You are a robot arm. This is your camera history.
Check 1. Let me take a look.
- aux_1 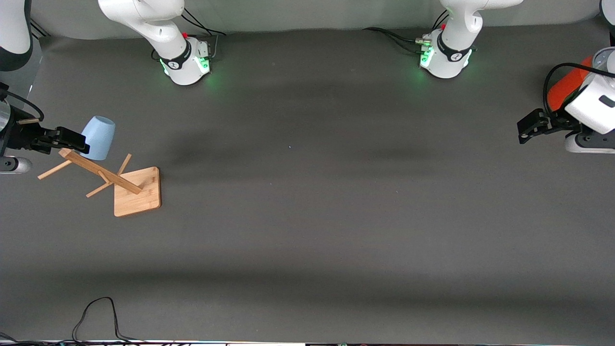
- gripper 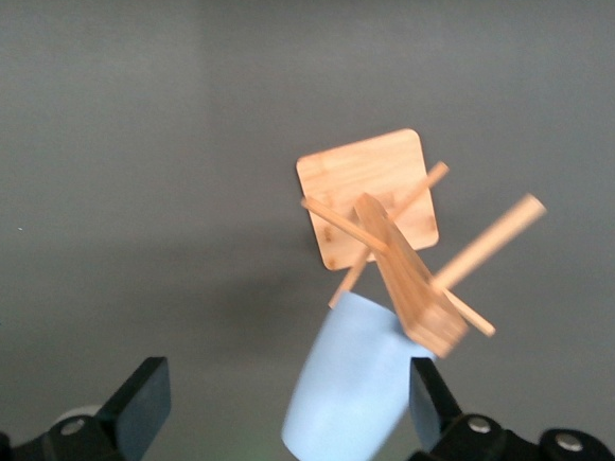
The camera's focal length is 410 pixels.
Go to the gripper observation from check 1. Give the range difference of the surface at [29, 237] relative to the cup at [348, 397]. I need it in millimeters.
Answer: ~320 mm
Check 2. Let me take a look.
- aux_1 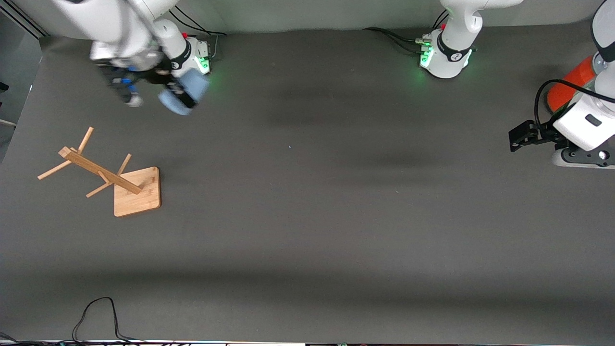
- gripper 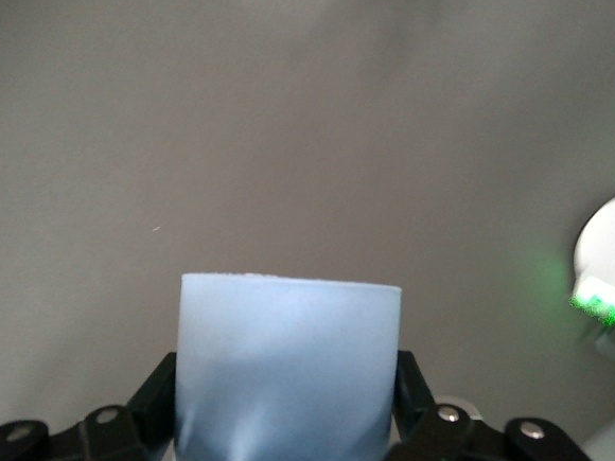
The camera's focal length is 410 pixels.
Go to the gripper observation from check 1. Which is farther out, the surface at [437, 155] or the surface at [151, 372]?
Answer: the surface at [437, 155]
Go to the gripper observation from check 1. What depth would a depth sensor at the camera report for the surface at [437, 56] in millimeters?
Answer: ~507 mm
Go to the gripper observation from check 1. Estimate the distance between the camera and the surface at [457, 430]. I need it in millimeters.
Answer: ~104 mm
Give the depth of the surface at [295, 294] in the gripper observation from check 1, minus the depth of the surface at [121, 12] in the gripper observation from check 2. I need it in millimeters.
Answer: 135 mm
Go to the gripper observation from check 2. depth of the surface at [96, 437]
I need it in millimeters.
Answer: ~102 mm
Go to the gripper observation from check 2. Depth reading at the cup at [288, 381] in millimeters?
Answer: ~109 mm
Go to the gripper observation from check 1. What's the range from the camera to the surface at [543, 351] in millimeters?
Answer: ~613 mm
